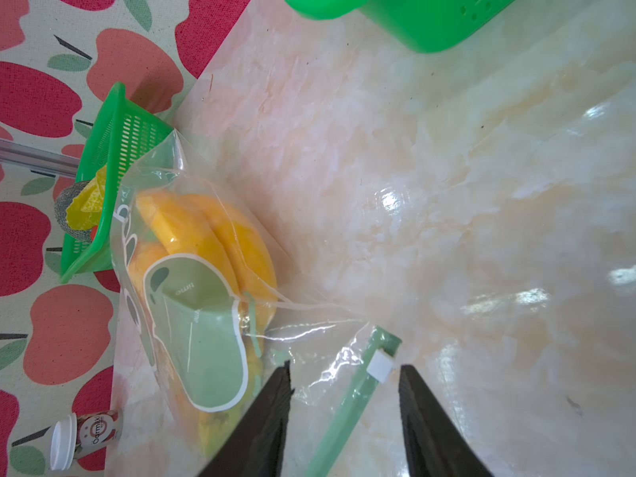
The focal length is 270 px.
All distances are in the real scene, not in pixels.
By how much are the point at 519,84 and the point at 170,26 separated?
1.739 ft

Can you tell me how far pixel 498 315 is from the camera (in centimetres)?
13.3

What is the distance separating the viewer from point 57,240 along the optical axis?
2.115 ft

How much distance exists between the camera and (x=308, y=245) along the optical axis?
23.9 cm

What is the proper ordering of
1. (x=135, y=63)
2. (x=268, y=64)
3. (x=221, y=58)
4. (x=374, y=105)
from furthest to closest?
(x=135, y=63)
(x=221, y=58)
(x=268, y=64)
(x=374, y=105)

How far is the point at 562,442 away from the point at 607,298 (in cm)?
6.3

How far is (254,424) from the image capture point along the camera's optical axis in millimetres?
71

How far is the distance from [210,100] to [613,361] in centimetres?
51.3

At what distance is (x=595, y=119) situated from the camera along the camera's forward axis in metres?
0.114

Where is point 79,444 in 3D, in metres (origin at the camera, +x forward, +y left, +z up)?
(0.473, 0.383, -0.311)

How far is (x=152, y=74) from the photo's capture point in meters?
0.523

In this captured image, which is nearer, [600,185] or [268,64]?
[600,185]

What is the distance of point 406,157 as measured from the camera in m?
0.181

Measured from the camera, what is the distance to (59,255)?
0.639 meters

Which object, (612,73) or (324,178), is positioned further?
(324,178)

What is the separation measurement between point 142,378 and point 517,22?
615 mm

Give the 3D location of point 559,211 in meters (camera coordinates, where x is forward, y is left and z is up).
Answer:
(0.120, -0.118, 0.012)

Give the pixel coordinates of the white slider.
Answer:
(381, 367)
